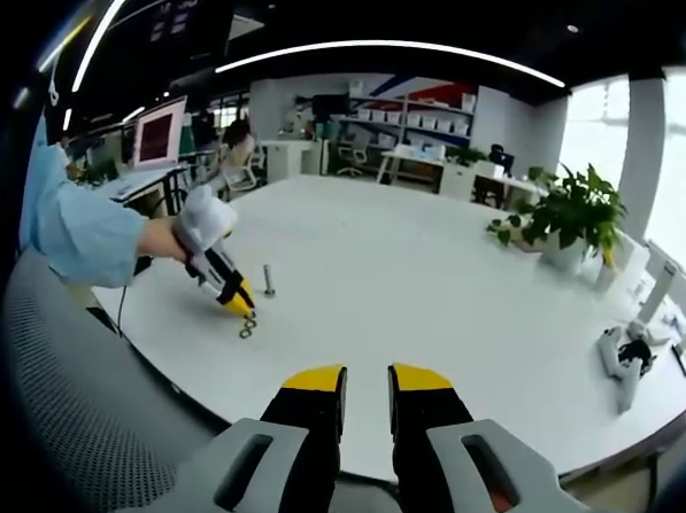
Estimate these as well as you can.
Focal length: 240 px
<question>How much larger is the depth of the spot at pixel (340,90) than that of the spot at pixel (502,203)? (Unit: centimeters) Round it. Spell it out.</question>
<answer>One hundred sixty centimetres</answer>
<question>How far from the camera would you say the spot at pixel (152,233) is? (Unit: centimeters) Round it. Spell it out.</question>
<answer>Twenty-five centimetres</answer>
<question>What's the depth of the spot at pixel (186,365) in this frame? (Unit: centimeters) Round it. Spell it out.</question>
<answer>Twenty-six centimetres</answer>
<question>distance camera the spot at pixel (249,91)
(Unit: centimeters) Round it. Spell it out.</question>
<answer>Four hundred ninety-five centimetres</answer>
